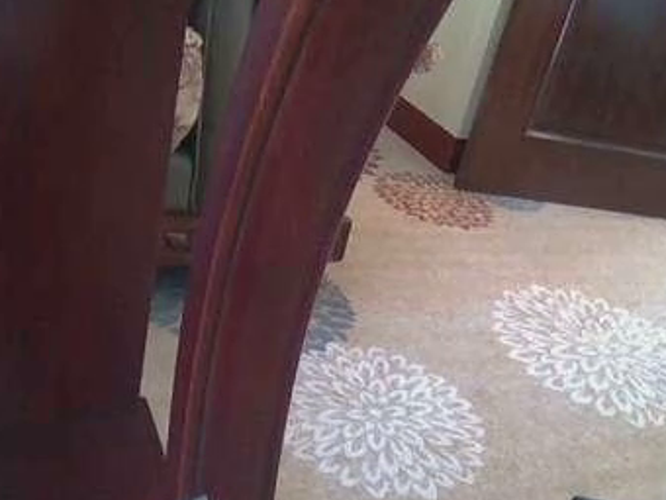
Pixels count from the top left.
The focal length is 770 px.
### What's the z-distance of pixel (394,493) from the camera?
37.3 in.

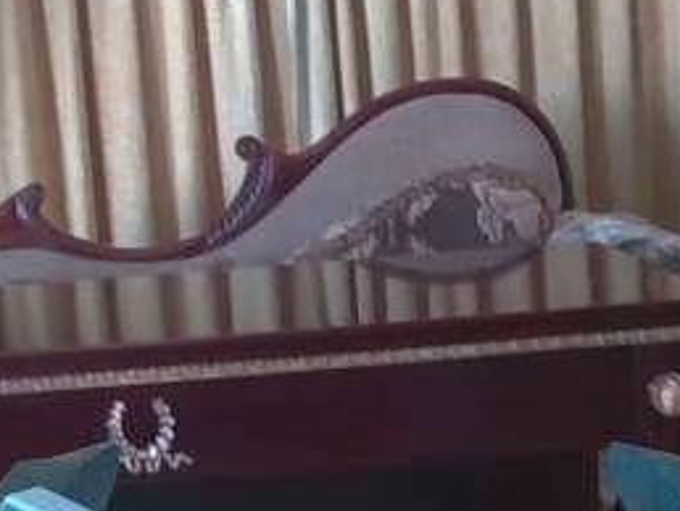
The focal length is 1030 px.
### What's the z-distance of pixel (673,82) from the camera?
126.1 in.

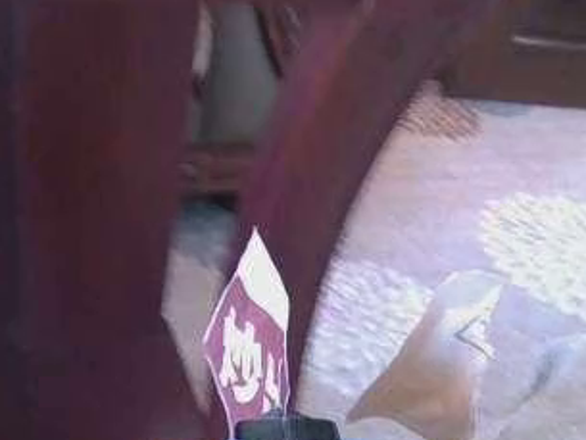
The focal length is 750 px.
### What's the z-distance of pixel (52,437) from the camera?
31.4 in.

